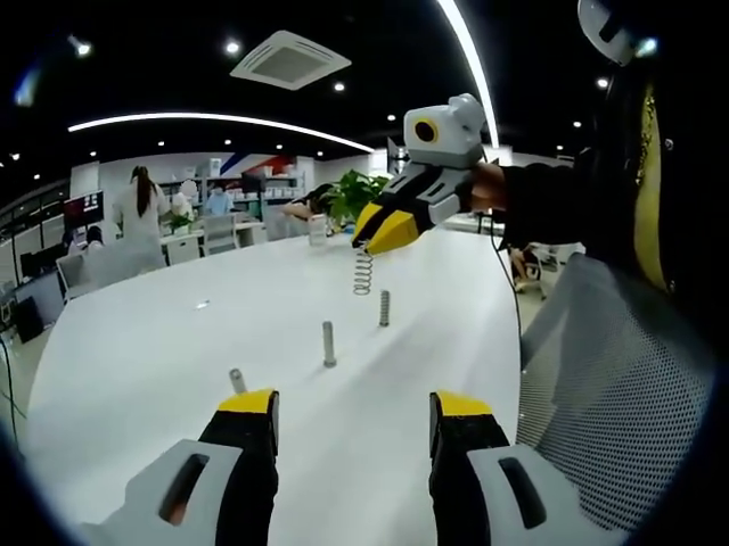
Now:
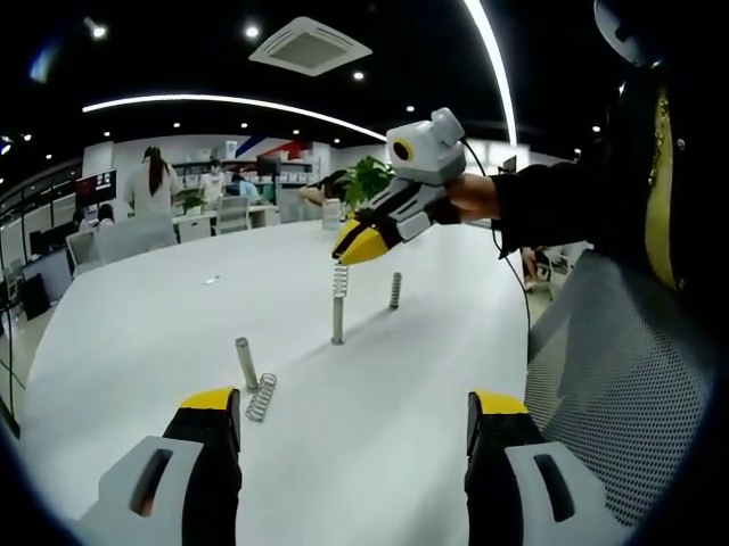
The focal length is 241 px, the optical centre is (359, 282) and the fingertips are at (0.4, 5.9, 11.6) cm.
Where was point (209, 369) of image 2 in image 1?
[206, 395]
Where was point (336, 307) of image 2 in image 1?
[326, 331]
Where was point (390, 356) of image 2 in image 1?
[382, 376]
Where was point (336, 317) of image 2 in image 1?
[327, 340]
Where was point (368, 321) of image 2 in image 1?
[359, 341]
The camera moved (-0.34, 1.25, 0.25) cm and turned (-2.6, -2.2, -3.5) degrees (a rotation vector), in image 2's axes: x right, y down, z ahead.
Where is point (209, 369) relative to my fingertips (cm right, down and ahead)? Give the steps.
Same point in image 1: (206, 395)
Lens distortion: too large to triangulate
Depth by eye ≈ 21.9 cm
Right of the camera ≈ -16.8 cm
Down from the camera ≈ 9.7 cm
From the fingertips = (right, down, depth) - fingertips = (-16.8, 9.7, 21.9) - (0.4, 5.9, 11.6) = (-17.2, 3.8, 10.3) cm
If I closed now, would that point be between the fingertips? no
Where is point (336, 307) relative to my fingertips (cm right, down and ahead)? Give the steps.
Same point in image 1: (326, 331)
Lens distortion: small
Without the rotation = (326, 331) rotated by (2.6, 2.2, 3.5) degrees = (333, 318)
Parallax in y = 318 - 307 = 11 px
Pixels from centre = 318 - 282 = 36 px
Depth = (focal length * move down - pixels from centre * move ahead) / parallax = (241 * 1.25 - 36 * 0.25) / 11 = (301.25 - 9) / 11 = 292.25 / 11 = 26.6 cm
Right of the camera = (x - centre x) * depth / focal length = (336 - 359) * 26.6 / 241 = -2.5 cm
Down from the camera = (y - centre y) * depth / focal length = (307 - 282) * 26.6 / 241 = 2.8 cm
From the fingertips = (right, down, depth) - fingertips = (-2.5, 2.8, 26.6) - (0.4, 5.9, 11.6) = (-2.9, -3.1, 15.0) cm
If I closed now, would that point be between the fingertips? no
